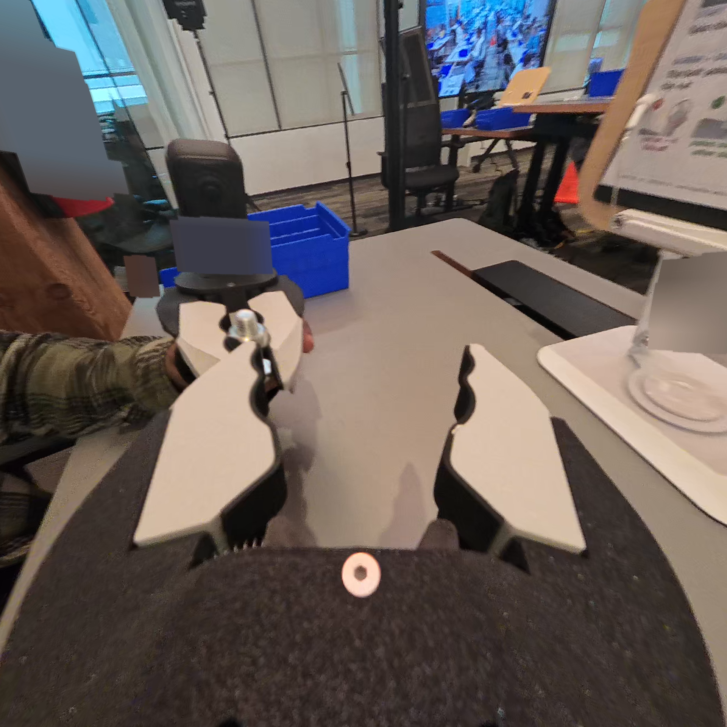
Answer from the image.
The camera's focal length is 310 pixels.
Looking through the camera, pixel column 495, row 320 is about 17.1 in away.
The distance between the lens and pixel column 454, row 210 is 124.2 in.
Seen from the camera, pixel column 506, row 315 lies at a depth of 17.4 in.
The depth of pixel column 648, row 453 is 10.4 in.
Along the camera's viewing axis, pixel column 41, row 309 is 23.6 in out.
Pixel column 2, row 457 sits 15.1 in from the camera.
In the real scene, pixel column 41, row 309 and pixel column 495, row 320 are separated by 33.0 in, point to point.
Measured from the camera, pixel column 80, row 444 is 13.1 in away.
